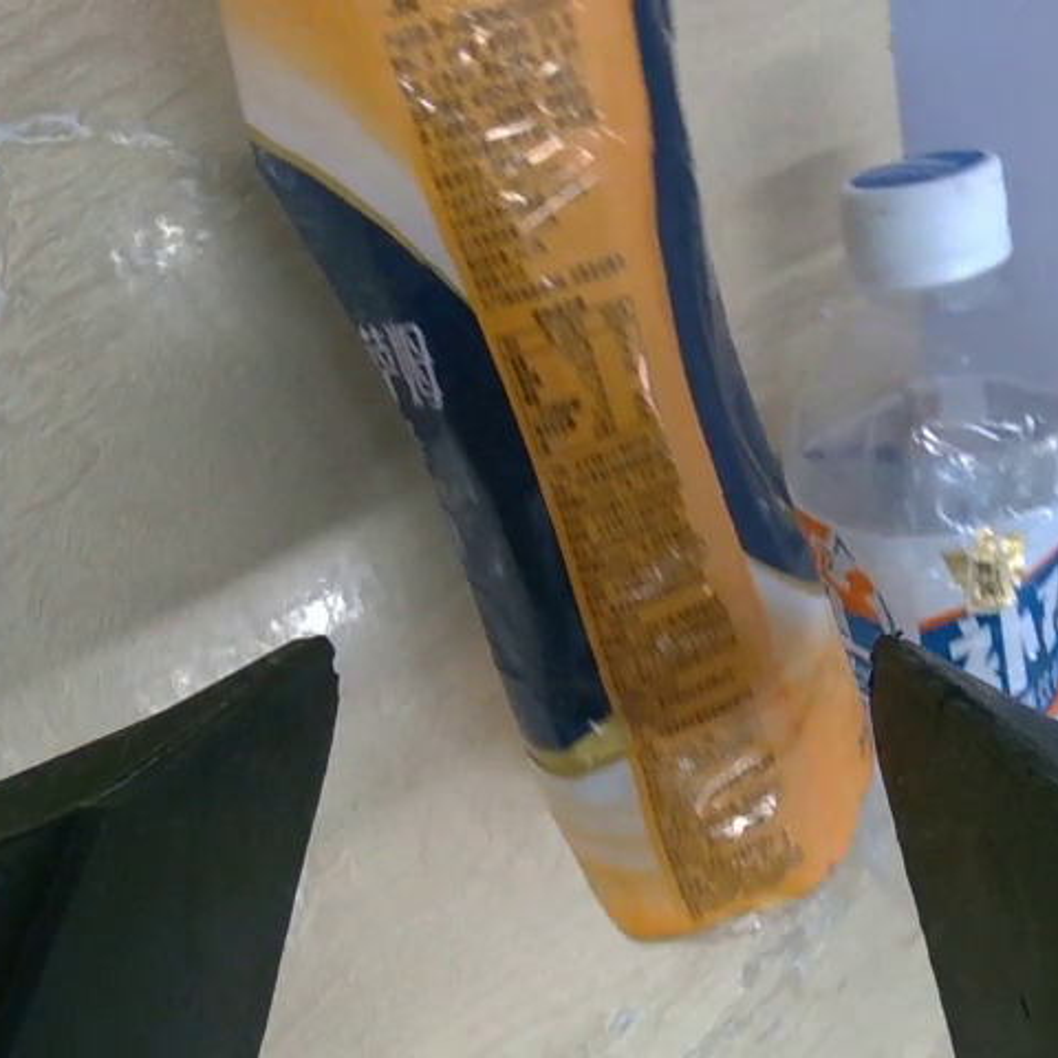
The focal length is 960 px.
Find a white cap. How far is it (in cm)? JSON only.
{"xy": [924, 203], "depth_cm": 17.1}
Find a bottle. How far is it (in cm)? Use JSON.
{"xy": [964, 457], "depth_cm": 17.9}
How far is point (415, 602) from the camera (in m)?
0.19
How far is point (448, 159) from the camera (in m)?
0.11
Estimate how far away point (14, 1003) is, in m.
0.07
